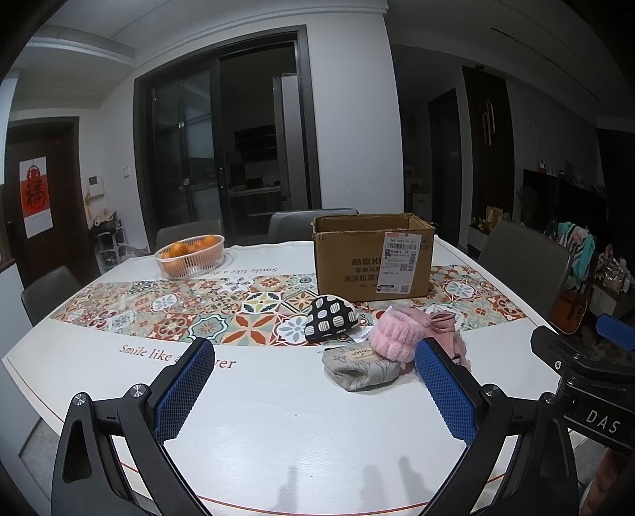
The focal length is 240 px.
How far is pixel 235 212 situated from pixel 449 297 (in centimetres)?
366.1

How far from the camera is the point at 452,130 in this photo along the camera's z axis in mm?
2401

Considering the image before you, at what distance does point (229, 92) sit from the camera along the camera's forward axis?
8.848 ft

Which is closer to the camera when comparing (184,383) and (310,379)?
(184,383)

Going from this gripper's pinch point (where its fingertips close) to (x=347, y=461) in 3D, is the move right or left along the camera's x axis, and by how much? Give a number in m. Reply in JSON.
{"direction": "right", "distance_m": 0.035}

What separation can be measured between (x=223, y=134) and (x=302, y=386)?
186.6 cm

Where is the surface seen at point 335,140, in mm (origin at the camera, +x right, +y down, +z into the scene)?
(140, -873, 1483)

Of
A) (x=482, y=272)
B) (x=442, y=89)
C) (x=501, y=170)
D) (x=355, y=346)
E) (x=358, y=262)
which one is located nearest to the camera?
(x=355, y=346)

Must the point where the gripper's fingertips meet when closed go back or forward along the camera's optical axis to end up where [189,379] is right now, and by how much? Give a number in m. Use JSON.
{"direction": "back", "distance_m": 0.049}

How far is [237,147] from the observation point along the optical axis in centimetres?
345.0

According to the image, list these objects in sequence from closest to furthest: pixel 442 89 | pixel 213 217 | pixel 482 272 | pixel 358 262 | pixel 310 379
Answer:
1. pixel 310 379
2. pixel 358 262
3. pixel 482 272
4. pixel 213 217
5. pixel 442 89

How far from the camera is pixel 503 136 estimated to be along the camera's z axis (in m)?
1.863

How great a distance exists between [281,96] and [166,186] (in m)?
1.235

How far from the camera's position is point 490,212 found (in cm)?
204.3

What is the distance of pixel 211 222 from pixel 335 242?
29.91 inches

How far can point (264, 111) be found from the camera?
3134 mm

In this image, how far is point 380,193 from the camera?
1609 millimetres

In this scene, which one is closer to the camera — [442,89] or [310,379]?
[310,379]

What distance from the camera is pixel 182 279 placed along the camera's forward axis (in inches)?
27.06

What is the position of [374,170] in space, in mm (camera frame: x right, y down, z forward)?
(410, -682, 1550)

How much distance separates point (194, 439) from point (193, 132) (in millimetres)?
2064

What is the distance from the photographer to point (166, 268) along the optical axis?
662 mm

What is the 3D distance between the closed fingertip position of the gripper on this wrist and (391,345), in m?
0.196

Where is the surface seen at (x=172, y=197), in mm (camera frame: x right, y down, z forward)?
(-1230, -626, 1798)

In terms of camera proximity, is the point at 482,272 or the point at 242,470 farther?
the point at 482,272

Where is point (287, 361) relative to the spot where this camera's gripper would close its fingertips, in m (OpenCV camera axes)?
(-0.040, 0.104, 0.223)

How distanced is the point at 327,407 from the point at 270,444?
8.5 centimetres
